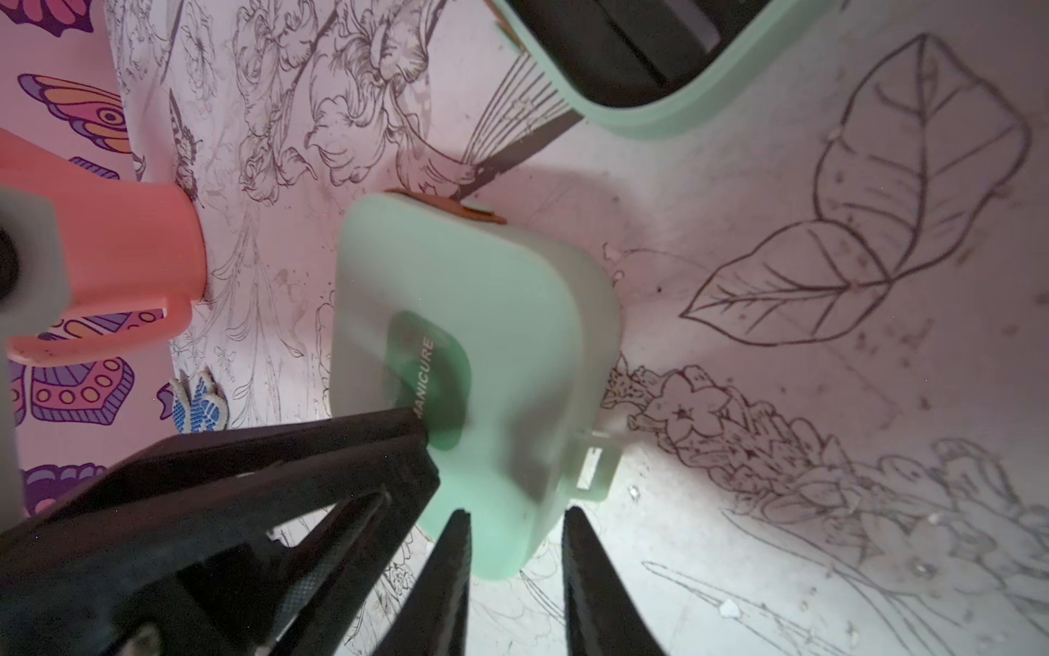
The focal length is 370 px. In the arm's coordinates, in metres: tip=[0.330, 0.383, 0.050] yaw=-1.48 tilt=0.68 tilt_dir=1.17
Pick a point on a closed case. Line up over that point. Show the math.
Closed case: at (499, 283)
Spot straight below the gripper: (542, 507)
Gap right in the picture: about -0.014 m
Gap up in the picture: about 0.058 m
Picture right, in the arm's axes = (cos(yaw), sin(yaw)) = (cos(-1.48), sin(-1.48)) = (0.091, -0.996)
Picture up, in the arm's axes = (-sin(yaw), cos(yaw)) = (0.996, 0.091)
Move = gap right * picture right + gap up * picture up = -0.014 * (0.091, -0.996) + 0.058 * (0.996, 0.091) = (0.056, 0.019) m
New position = tip + move = (0.330, 0.383) + (0.056, 0.019) = (0.386, 0.402) m
Length of the move = sqrt(0.056^2 + 0.019^2) = 0.059 m
Lined up to begin with (within 0.02 m)? 0.059 >= 0.02, so no
